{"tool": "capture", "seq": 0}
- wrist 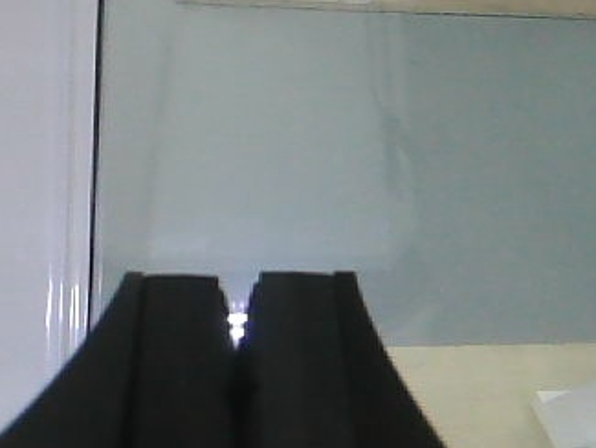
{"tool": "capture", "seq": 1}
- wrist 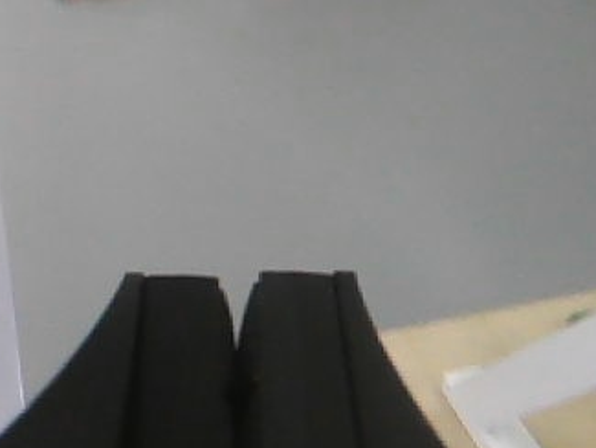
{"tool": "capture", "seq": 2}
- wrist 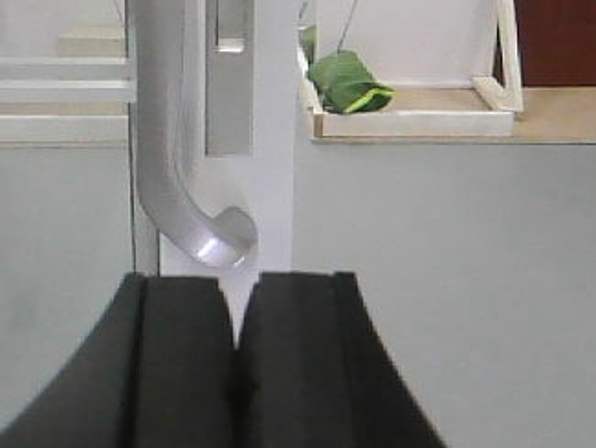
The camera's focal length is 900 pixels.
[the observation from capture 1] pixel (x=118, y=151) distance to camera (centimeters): 202.6
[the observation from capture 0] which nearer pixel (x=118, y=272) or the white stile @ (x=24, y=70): white stile @ (x=24, y=70)
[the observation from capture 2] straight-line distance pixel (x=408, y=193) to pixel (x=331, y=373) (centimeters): 242.9
